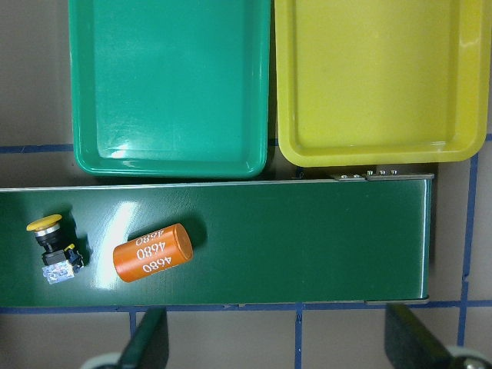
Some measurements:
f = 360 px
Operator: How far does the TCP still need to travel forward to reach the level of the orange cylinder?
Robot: 24.4 centimetres
